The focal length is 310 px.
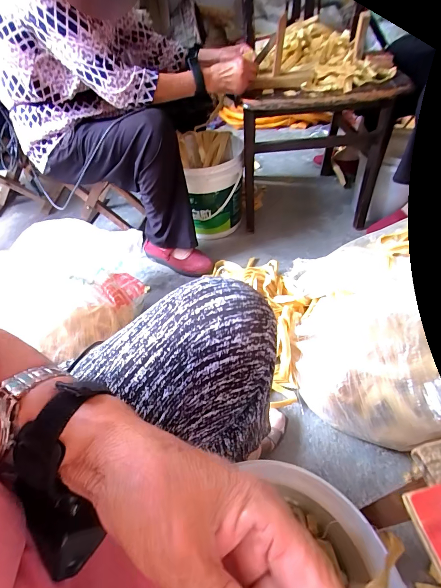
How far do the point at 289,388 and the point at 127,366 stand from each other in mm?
507

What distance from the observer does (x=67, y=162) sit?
77.0 centimetres

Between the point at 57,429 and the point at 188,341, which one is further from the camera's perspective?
the point at 188,341

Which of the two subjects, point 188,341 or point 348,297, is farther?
point 348,297

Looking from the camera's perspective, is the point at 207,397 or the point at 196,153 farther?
the point at 196,153

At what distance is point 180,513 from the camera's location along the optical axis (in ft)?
0.413

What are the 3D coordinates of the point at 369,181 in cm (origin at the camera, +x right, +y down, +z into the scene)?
(49.2, -37.0, 101.3)

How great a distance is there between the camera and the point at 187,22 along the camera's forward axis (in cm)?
173.3

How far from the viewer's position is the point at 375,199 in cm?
103.0

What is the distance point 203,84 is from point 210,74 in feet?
0.177

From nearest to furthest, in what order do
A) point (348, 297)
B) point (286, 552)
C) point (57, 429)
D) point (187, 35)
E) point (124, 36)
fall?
1. point (286, 552)
2. point (57, 429)
3. point (348, 297)
4. point (124, 36)
5. point (187, 35)

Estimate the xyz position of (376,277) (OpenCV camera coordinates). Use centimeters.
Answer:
(35.0, -3.8, 68.9)

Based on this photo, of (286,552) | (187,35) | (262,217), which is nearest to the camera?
(286,552)

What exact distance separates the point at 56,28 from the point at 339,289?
0.759 metres

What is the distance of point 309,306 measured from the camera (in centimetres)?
75.4

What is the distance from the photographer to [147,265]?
1015mm

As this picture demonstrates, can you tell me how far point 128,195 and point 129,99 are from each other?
45.7 cm

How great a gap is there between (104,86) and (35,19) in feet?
0.474

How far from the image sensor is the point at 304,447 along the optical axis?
637 millimetres

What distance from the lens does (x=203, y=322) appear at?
263 mm

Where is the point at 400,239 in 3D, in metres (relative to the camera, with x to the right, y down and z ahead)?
(0.444, -0.135, 0.758)

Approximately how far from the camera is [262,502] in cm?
13.9

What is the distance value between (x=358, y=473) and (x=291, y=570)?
0.581 meters
